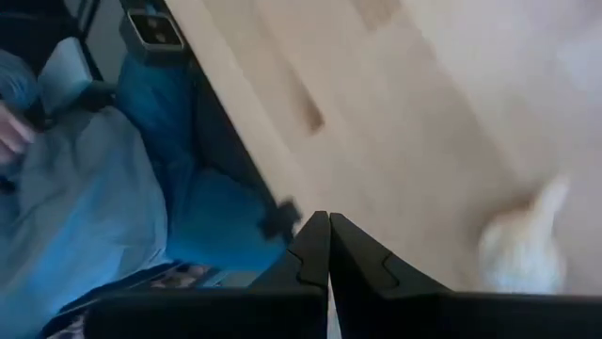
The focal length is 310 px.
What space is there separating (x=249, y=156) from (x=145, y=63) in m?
0.129

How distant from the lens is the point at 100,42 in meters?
1.928

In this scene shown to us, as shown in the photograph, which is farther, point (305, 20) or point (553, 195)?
point (305, 20)

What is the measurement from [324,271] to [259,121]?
241mm

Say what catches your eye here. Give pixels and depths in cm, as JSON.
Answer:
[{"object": "garlic bulb", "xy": [520, 253], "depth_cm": 16.3}]

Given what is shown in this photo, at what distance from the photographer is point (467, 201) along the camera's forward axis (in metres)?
0.204

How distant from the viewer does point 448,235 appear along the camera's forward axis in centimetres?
21.7

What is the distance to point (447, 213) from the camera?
213 millimetres

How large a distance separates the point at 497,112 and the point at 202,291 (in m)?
0.202

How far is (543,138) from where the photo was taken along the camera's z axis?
17.4cm

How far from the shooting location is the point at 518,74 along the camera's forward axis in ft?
0.568

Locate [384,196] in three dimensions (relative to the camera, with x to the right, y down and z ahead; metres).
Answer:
(0.063, 0.019, 0.237)

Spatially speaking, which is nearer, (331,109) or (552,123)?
(552,123)

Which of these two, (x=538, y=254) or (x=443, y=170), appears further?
(x=443, y=170)

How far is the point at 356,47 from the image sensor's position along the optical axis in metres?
0.222

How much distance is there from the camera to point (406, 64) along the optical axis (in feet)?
0.674

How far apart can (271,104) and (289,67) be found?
0.038 meters

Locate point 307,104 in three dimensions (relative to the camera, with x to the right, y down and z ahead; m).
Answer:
(0.003, -0.056, 0.257)
